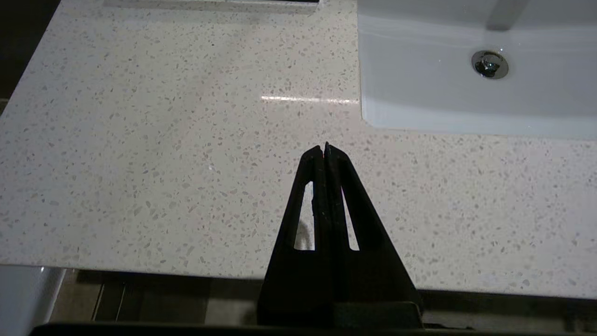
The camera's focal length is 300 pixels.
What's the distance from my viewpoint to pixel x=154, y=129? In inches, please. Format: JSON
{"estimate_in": 10.3}
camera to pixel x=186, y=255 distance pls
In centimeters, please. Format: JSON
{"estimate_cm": 22.1}
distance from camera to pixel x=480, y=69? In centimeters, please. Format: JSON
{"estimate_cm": 45.5}
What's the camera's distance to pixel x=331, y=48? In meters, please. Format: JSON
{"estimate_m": 0.295}
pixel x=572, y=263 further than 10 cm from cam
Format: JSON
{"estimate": true}
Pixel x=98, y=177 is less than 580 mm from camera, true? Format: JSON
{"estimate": true}
